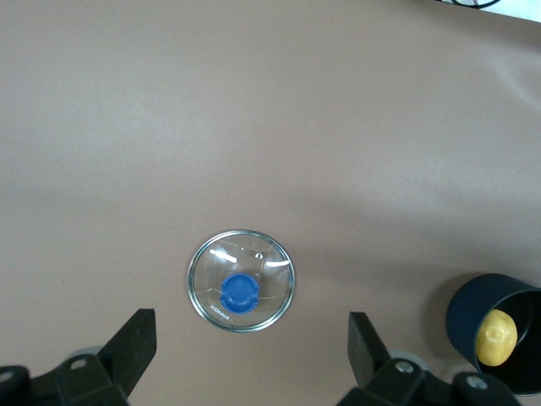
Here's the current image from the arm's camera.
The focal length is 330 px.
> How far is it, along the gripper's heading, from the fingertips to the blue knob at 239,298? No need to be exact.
31 centimeters.
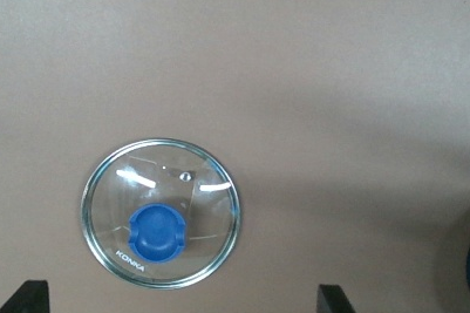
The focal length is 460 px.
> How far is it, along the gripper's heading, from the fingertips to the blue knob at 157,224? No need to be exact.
28 centimeters.
